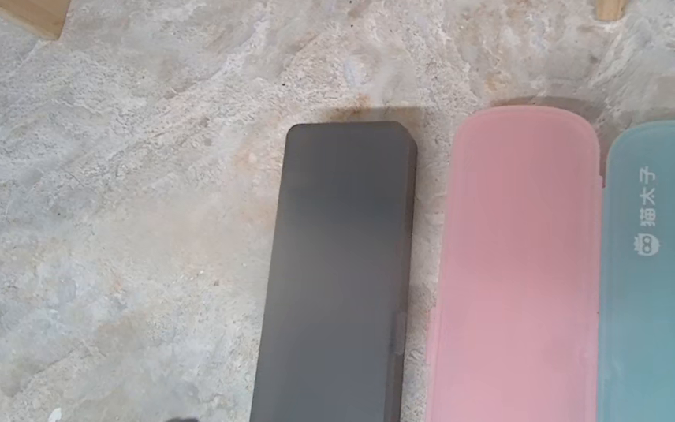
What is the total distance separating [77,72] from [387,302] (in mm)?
286

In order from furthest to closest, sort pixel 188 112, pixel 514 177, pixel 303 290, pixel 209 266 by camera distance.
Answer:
pixel 188 112 → pixel 209 266 → pixel 303 290 → pixel 514 177

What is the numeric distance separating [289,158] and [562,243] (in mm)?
149

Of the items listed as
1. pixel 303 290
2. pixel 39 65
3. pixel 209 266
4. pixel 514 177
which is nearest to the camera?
pixel 514 177

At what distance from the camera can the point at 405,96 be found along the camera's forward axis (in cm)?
30.3

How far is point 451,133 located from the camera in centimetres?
28.8

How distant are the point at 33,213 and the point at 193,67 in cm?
13.9

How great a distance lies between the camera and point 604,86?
25.4 centimetres

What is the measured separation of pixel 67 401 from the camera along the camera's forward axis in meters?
0.37

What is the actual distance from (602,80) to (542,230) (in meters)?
0.09

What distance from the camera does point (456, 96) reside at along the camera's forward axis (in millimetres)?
289

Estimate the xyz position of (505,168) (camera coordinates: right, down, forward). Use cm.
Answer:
(8.4, -1.9, 25.4)

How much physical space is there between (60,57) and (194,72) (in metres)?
0.12

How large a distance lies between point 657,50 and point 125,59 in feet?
1.14

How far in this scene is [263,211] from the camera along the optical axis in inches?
13.06

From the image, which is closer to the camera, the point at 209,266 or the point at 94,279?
the point at 209,266

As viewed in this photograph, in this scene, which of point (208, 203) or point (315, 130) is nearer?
point (315, 130)

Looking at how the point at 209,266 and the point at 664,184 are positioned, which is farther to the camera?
the point at 209,266

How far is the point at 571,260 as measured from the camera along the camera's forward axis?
0.768 feet

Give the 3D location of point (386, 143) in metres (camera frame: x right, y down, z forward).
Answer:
(0.027, -0.034, 0.280)

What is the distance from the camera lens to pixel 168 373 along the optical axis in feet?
1.12

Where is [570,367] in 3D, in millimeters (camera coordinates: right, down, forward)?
(105, 65, 230)

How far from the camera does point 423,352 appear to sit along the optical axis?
0.28 metres
